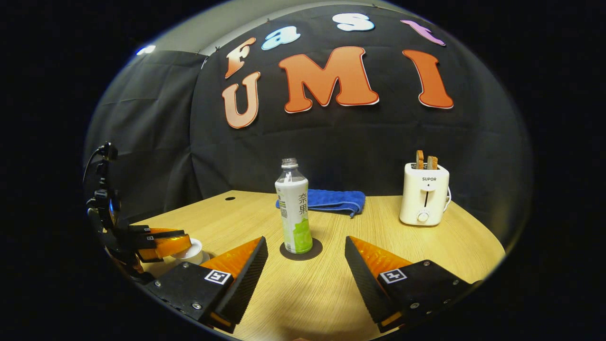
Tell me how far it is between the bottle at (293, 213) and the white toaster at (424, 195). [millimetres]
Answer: 284 millimetres
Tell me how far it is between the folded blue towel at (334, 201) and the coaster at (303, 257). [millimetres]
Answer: 238 millimetres
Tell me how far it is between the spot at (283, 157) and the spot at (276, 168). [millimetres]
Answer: 71 millimetres
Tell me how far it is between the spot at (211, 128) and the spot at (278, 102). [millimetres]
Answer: 461 millimetres
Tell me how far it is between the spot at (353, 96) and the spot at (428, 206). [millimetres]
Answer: 439 millimetres
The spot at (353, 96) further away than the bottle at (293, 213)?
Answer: yes
